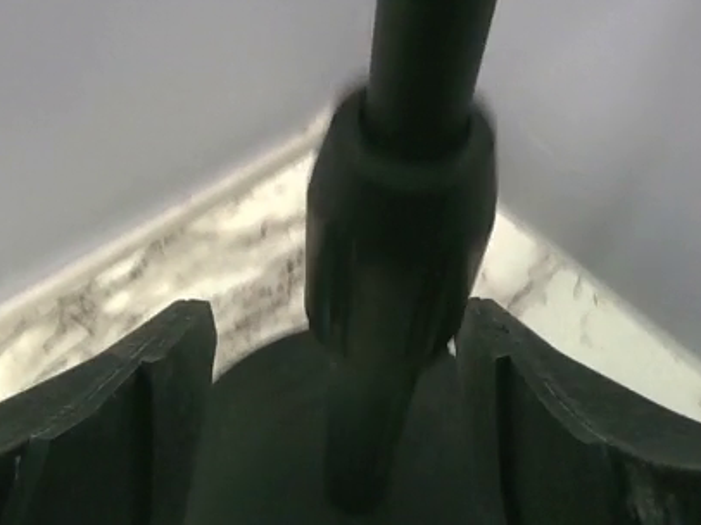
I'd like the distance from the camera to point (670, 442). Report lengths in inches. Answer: 2.8 inches.
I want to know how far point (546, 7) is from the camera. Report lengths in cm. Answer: 24.4 centimetres.
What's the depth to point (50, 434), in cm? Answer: 7.8 centimetres.
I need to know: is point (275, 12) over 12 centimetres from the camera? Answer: Yes.
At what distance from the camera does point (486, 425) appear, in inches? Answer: 4.8 inches.
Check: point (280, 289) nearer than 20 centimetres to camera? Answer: No.
